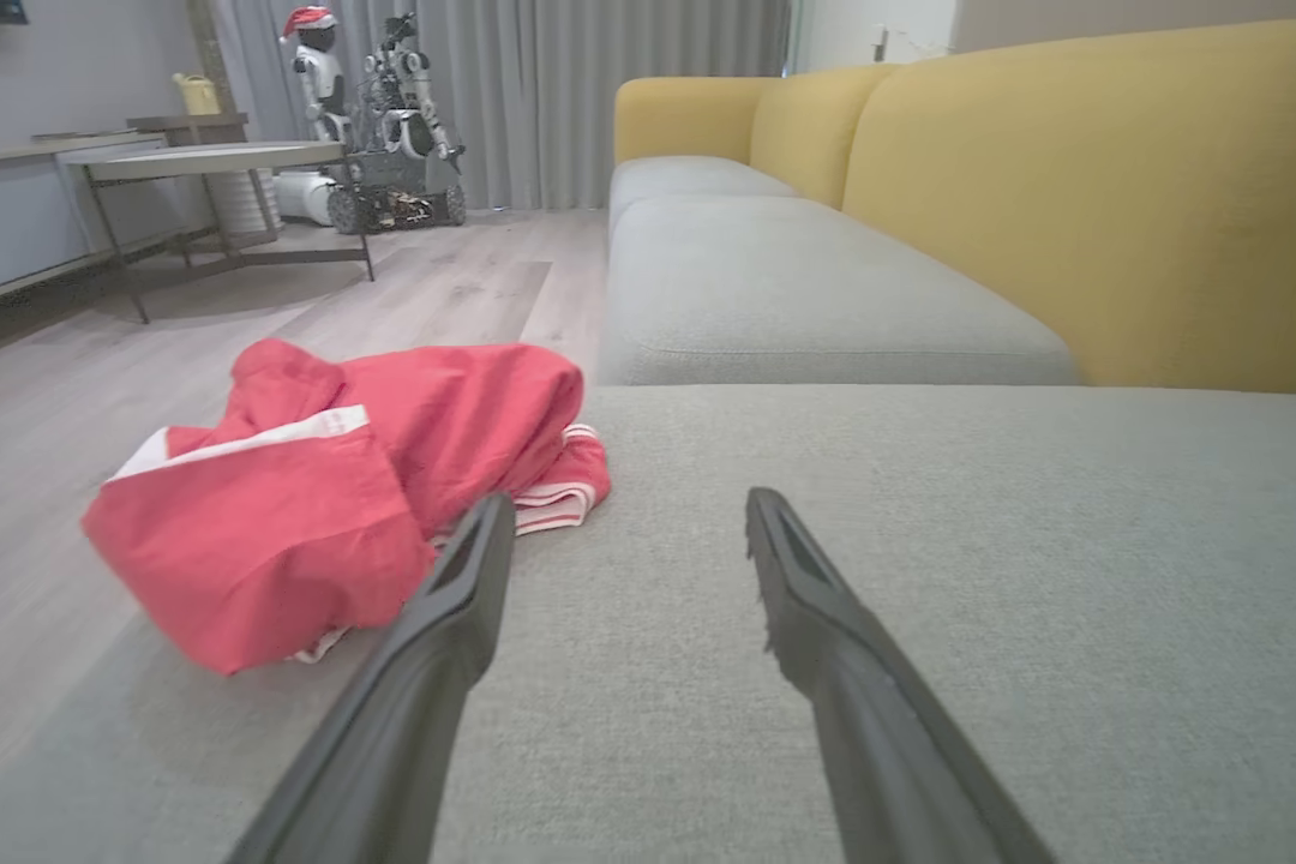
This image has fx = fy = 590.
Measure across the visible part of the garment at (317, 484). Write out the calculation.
Physical span ~ 21.2 cm
Opposite edges: (127, 585), (561, 357)
Span in pixels = sqrt((561 - 127)**2 + (585 - 357)**2) = 490 px
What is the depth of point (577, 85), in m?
3.308
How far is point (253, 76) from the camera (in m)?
3.199
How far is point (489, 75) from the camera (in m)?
3.267
